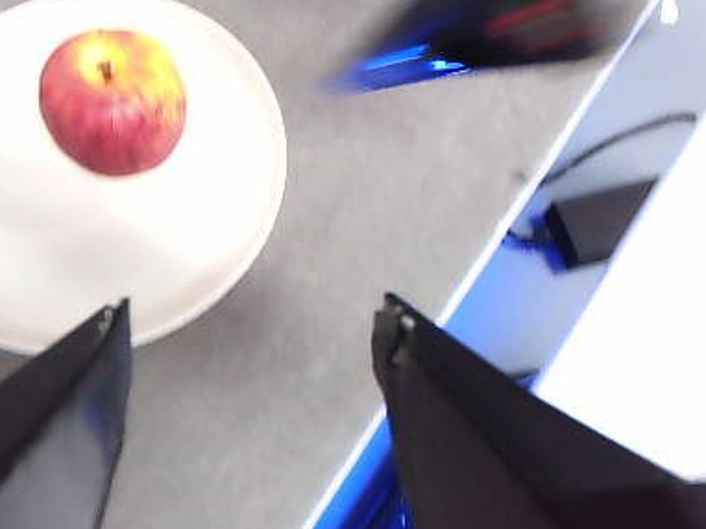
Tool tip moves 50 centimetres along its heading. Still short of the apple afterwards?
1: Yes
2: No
2
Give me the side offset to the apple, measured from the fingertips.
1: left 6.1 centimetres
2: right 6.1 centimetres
1
